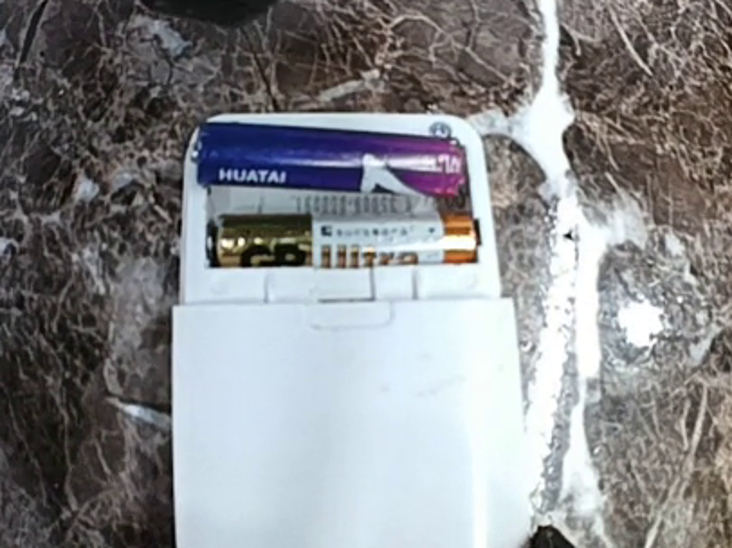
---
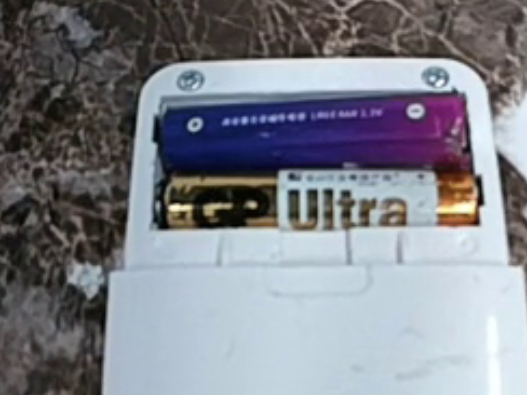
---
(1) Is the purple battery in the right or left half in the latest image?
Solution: right
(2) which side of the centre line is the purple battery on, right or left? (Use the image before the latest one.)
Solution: left
